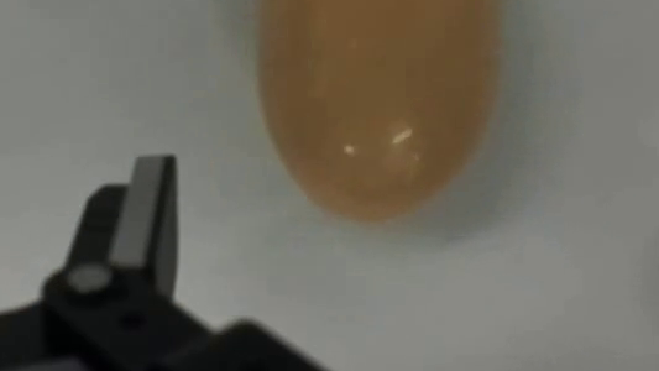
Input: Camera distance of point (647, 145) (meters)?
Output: 0.210 m
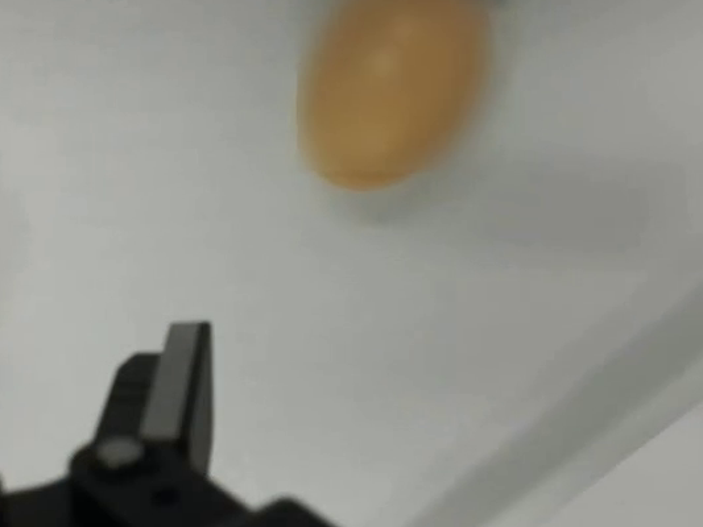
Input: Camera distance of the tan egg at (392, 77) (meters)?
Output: 0.246 m
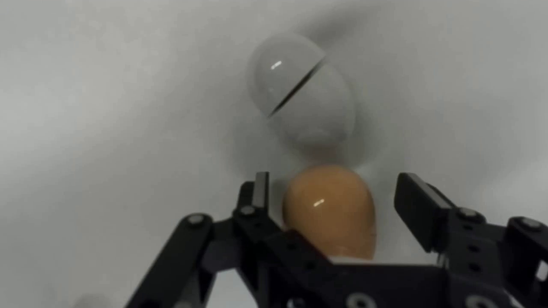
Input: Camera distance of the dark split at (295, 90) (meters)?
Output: 0.133 m
